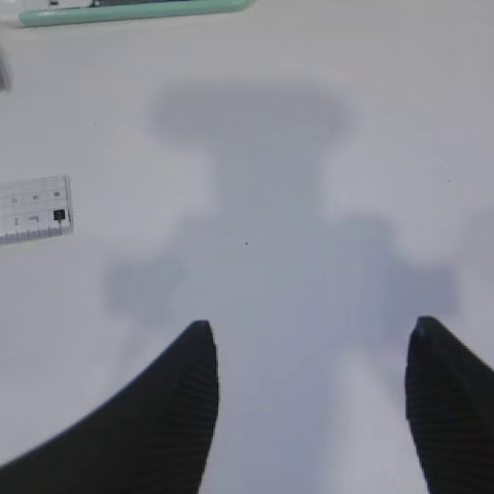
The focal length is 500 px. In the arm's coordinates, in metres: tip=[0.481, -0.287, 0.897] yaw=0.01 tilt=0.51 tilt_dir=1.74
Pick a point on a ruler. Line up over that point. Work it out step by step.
Ruler: pixel (30, 210)
Going straight down, the gripper lands at: (325, 301)
Offset right in the image: about -0.145 m
Offset up in the image: about 0.044 m
Image right, in the arm's axes = (cos(yaw), sin(yaw)) = (cos(0.01), sin(0.01)) = (1.000, 0.010)
Image up, in the arm's axes = (-sin(yaw), cos(yaw)) = (-0.010, 1.000)
Move = offset right * image right + offset up * image up = -0.145 * (1.000, 0.010) + 0.044 * (-0.010, 1.000) = (-0.145, 0.043) m
Target = tip + move = (0.481, -0.287) + (-0.145, 0.043) = (0.336, -0.244) m
Length of the move = sqrt((-0.145)^2 + 0.043^2) = 0.151 m
Lined up before the move (within 0.02 m)? 0.151 >= 0.02, so no
